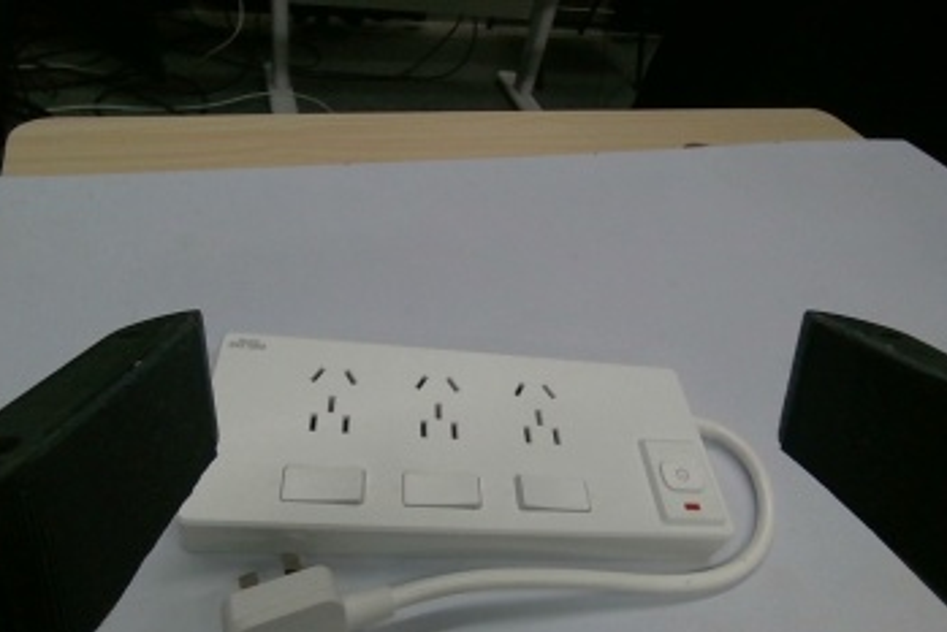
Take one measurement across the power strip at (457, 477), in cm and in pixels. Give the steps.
True size ≈ 8.5 cm
Edge pixels: (454, 552), (462, 354)
Size in pixels = √((462 - 454)² + (552 - 354)²) = 198 px
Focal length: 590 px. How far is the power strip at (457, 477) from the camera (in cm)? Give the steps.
Distance = focal length × true size / size in pixels = 590 × 8.5 / 198 = 25.3 cm
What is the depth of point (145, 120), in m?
0.411
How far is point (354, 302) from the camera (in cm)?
31.0
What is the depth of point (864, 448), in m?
0.080
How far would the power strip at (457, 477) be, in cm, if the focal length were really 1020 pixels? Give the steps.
Distance = focal length × true size / size in pixels = 1020 × 8.5 / 198 = 43.8 cm
